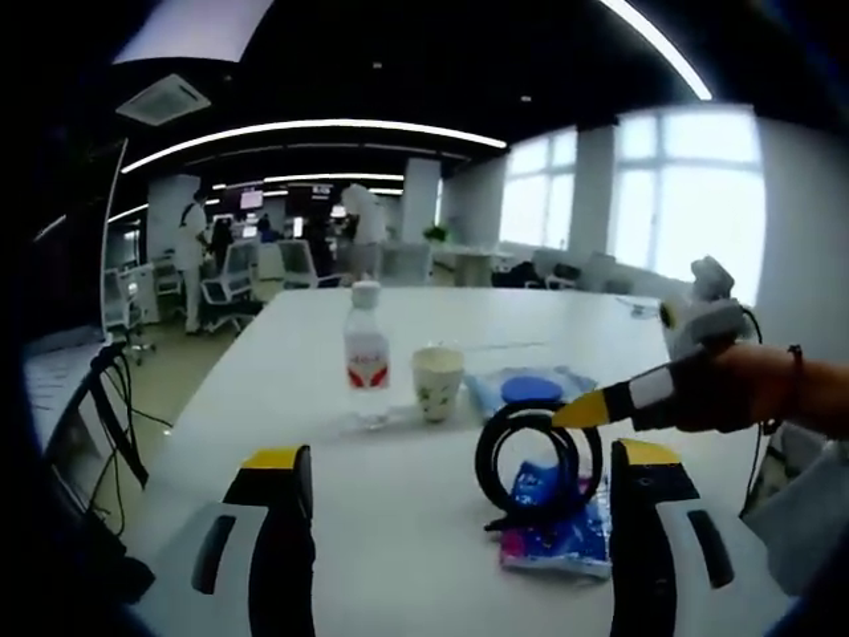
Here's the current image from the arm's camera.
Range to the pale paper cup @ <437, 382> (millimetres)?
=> Roughly 330 mm from the viewpoint.
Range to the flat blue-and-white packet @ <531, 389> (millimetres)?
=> Roughly 429 mm from the viewpoint.
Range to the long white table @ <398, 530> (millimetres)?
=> Roughly 198 mm from the viewpoint.
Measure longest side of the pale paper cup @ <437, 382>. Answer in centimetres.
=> 9.9 cm or so.
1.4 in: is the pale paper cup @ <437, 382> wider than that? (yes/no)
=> Yes
